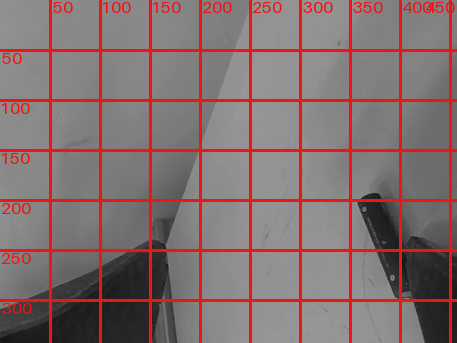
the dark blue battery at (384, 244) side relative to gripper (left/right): Right
